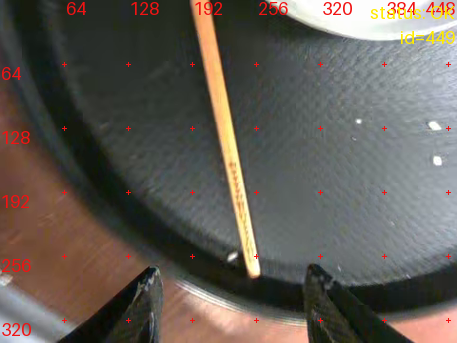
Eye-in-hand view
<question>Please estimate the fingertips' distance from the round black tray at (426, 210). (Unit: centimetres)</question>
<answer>15.3 cm.</answer>
